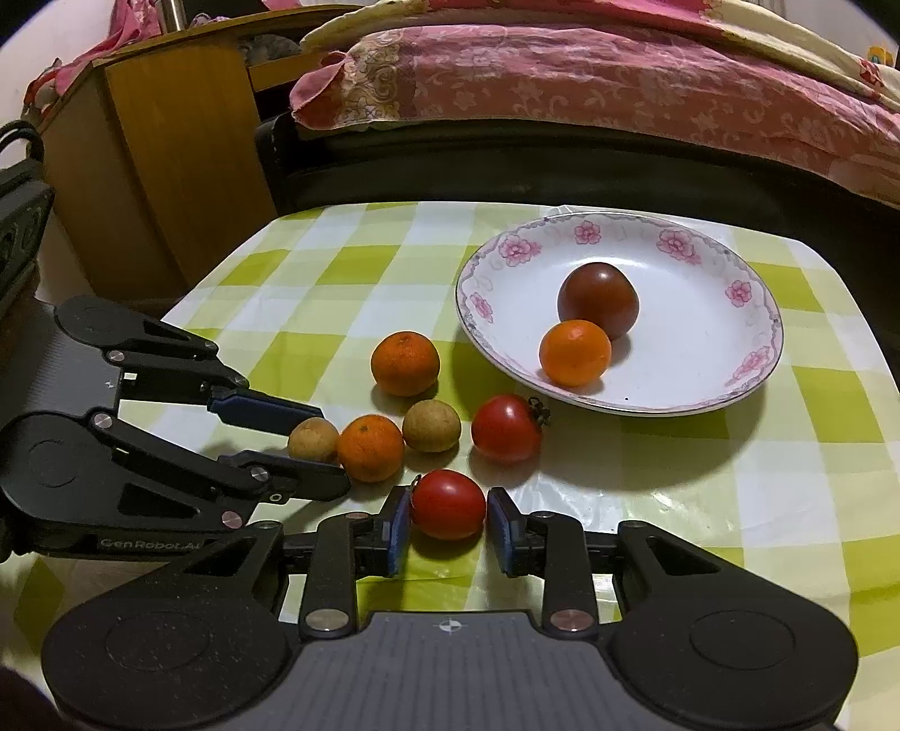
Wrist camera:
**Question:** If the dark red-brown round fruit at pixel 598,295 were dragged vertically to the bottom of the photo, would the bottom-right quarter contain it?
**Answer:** yes

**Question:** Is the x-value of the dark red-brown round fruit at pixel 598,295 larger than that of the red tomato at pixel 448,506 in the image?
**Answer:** yes

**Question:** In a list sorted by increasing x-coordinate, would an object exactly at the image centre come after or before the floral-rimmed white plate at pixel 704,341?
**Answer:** before

